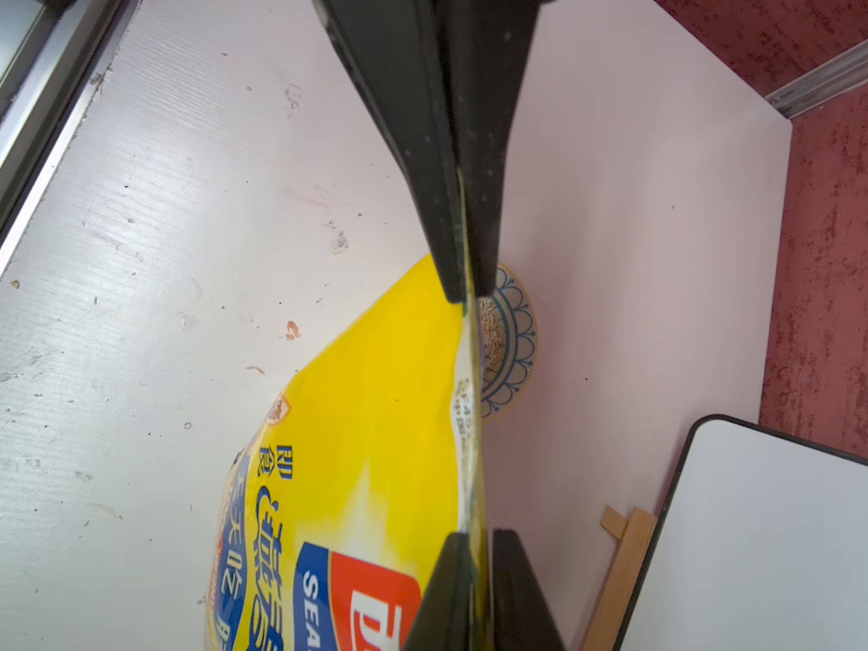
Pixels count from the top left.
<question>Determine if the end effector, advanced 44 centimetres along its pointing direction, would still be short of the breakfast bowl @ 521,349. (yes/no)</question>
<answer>No.</answer>
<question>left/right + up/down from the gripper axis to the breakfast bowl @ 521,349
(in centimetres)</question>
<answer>right by 3.3 / down by 6.9</answer>
